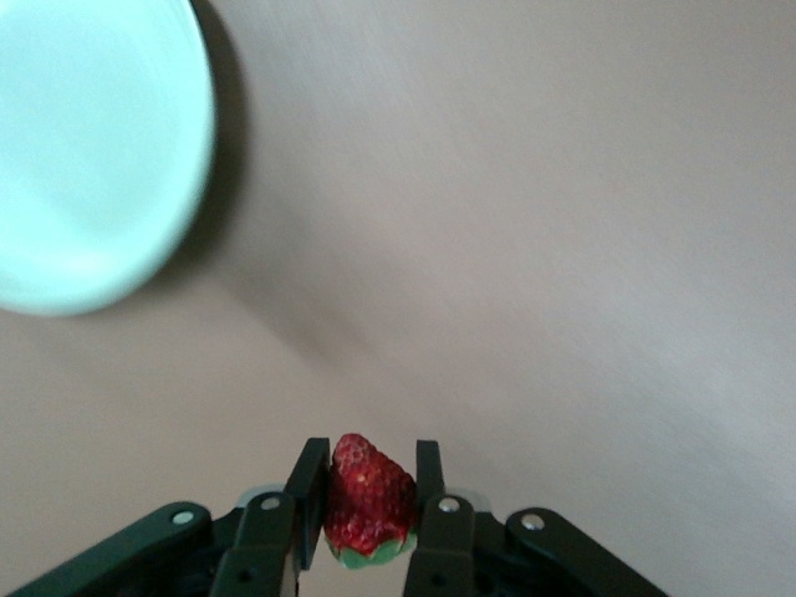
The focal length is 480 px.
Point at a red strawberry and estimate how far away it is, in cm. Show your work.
Location: (367, 500)
Endpoints: (367, 565), (375, 448)
Size in pixels = √((375 - 367)² + (565 - 448)²) = 117 px
Physical size ≈ 3.3 cm
Distance from the camera = focal length × physical size / size in pixels = 480 × 3.3 / 117 = 13.5 cm
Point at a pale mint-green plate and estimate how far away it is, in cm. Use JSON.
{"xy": [86, 149], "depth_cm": 23.8}
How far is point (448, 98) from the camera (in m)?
0.22
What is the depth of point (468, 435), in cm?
25.0
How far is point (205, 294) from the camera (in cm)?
25.2
